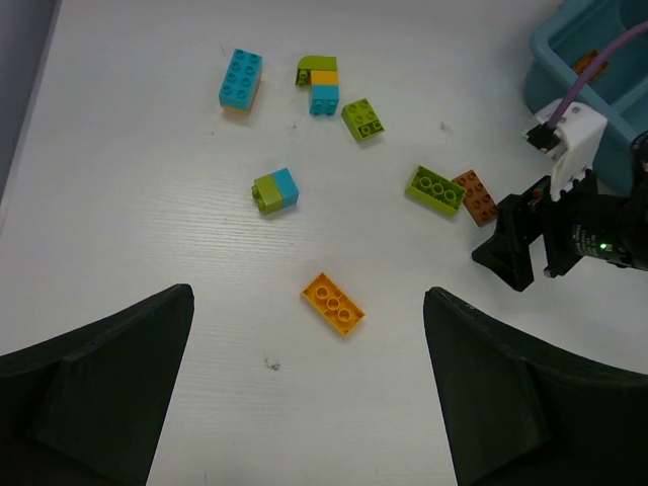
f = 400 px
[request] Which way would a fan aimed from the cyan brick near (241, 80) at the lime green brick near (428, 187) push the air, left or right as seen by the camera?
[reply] right
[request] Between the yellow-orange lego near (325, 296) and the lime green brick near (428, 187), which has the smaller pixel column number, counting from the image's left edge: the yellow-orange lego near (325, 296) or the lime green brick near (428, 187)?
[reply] the yellow-orange lego
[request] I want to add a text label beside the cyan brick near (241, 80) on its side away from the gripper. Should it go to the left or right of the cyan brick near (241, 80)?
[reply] left
